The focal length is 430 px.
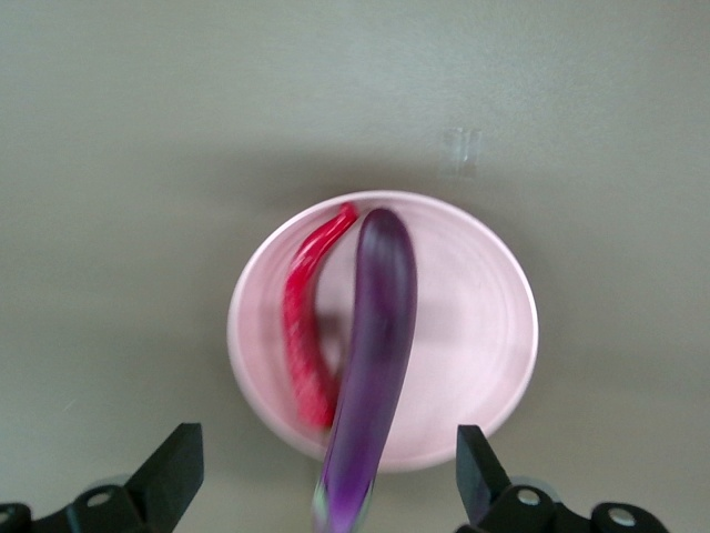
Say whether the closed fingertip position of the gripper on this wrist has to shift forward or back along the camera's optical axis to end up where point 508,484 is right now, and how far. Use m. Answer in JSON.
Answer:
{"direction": "back", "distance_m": 0.049}

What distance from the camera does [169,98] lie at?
0.862 feet

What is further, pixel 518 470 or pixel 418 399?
pixel 518 470

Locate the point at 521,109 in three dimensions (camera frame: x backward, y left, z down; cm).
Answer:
(-25.4, -9.7, -9.6)

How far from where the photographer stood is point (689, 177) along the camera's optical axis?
0.260 m

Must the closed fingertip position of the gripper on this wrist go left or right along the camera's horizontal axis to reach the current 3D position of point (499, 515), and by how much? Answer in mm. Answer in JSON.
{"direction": "right", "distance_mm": 43}

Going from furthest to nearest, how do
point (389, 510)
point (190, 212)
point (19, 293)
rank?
1. point (389, 510)
2. point (19, 293)
3. point (190, 212)

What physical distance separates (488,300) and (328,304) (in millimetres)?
107

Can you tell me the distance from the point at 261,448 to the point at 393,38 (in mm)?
308

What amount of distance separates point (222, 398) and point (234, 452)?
5.1 cm

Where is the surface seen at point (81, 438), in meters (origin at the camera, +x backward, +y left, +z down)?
(-0.349, 0.227, 0.137)

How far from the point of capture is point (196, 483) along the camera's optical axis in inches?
5.72

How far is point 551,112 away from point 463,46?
66mm

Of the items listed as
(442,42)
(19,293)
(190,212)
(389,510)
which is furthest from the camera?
(389,510)

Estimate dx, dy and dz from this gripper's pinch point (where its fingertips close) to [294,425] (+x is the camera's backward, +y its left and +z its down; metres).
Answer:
(-0.142, 0.035, 0.048)

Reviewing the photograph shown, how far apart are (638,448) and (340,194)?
293 mm

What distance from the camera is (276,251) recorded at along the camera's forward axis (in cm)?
27.0

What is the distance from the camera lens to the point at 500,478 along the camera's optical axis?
11.6 cm

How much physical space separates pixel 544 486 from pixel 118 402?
1.125 feet

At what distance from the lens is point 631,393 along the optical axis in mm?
309

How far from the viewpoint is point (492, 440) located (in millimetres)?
327

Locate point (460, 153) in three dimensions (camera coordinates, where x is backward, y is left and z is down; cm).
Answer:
(-26.4, -6.3, -7.2)

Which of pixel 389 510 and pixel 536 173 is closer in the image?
pixel 536 173

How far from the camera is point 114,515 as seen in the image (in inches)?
3.81

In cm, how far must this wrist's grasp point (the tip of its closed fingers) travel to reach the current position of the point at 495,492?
6.9

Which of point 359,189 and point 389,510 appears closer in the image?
point 359,189

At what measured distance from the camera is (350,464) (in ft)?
0.886
